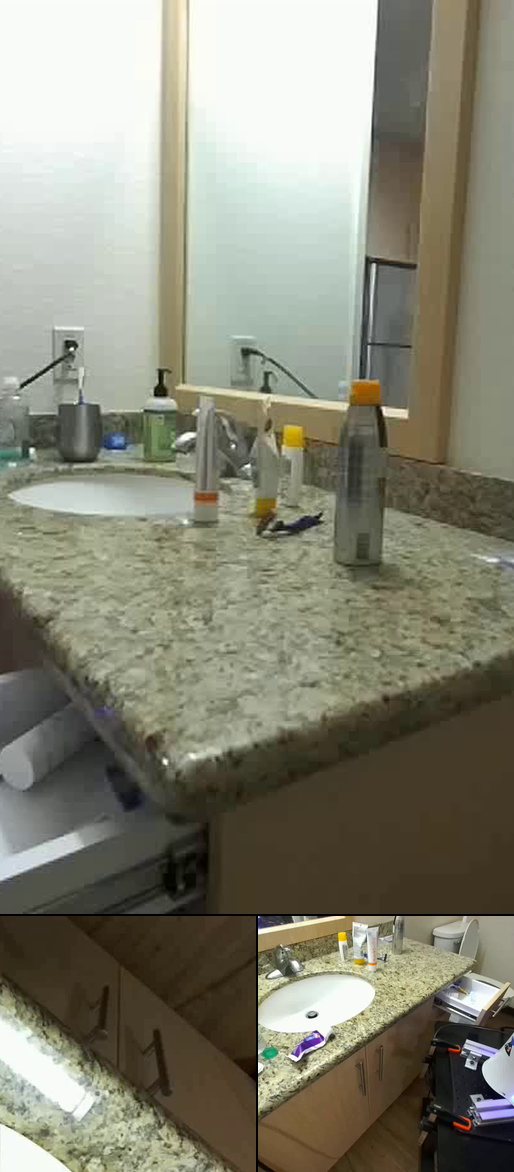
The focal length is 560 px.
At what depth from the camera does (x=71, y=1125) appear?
49.8cm

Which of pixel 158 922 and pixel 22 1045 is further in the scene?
pixel 158 922

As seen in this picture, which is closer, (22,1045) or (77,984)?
(22,1045)

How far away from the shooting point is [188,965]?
1.365 m

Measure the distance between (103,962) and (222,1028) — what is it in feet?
1.368

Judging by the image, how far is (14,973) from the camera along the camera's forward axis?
504mm

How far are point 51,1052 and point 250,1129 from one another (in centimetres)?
39.2

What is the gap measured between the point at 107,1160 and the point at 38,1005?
0.509 ft

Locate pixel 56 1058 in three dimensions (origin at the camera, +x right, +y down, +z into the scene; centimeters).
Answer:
(-6.2, 1.3, 47.8)

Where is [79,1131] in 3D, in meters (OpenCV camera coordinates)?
(-0.044, 0.079, 0.500)

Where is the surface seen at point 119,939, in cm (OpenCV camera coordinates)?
(-2.4, -24.6, 134.4)

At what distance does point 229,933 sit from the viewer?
1.342m

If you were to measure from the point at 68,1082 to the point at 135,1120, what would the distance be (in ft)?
0.222

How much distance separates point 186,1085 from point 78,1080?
0.233 m

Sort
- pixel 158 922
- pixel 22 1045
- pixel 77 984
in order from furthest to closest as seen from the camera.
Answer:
pixel 158 922 > pixel 77 984 > pixel 22 1045

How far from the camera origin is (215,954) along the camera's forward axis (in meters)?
1.356

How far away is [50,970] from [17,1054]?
0.703 ft

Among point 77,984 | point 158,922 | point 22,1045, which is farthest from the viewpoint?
point 158,922

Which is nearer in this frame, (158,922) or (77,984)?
(77,984)

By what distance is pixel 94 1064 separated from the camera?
1.583ft

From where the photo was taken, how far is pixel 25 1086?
48.7 cm

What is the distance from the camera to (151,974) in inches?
53.98

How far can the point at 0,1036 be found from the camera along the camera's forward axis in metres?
0.473
